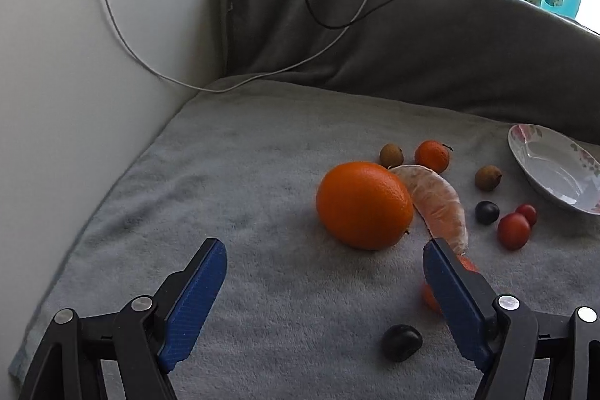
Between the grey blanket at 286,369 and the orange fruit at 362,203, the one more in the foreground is the grey blanket.
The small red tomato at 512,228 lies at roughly 22.3 centimeters from the camera.
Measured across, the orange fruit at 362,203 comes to 7.1 centimeters.
